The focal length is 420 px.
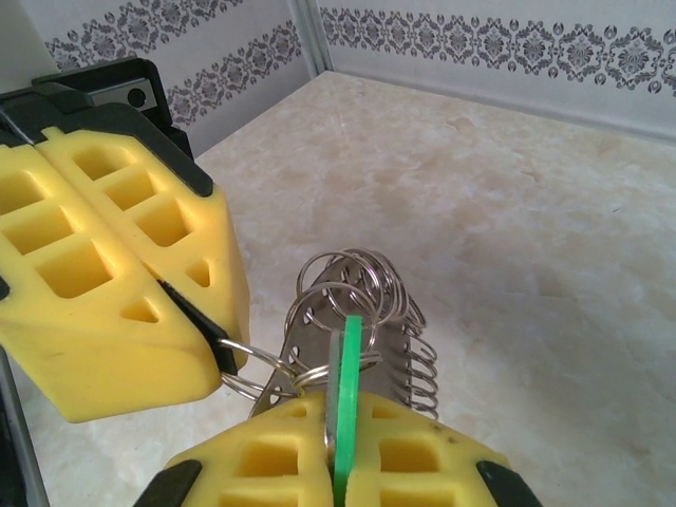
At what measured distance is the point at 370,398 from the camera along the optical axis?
0.086 meters

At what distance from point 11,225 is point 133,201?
0.93 inches

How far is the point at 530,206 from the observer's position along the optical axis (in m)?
0.461

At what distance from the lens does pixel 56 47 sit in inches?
22.98

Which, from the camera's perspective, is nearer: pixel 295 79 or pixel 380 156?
pixel 380 156

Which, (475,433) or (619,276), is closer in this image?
(475,433)

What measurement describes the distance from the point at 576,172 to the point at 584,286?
0.166m

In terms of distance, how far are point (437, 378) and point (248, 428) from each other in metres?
0.311

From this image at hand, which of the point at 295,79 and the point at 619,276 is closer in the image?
the point at 619,276

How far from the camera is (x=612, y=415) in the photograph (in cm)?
30.4

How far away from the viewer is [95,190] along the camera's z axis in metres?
0.089

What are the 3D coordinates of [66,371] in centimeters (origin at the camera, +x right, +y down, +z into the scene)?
(-5.0, 2.1, 7.6)

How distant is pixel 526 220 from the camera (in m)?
0.449

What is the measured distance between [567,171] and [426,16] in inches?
13.45

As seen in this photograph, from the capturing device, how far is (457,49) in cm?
63.4

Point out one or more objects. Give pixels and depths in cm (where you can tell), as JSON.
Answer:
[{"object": "keys", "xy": [350, 354], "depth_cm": 4.8}, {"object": "keyring", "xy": [251, 370]}]

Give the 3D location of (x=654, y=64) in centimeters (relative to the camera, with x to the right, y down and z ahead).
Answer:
(35.7, -21.8, 46.5)

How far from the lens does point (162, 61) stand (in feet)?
2.242
